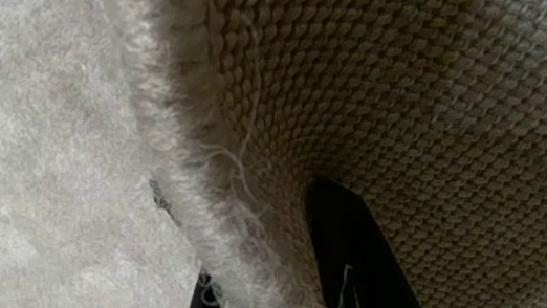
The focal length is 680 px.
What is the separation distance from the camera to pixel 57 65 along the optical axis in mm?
368

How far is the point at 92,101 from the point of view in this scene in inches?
14.70

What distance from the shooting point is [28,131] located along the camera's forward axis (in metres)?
0.416

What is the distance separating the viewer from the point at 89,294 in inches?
20.14

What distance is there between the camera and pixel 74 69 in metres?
0.365
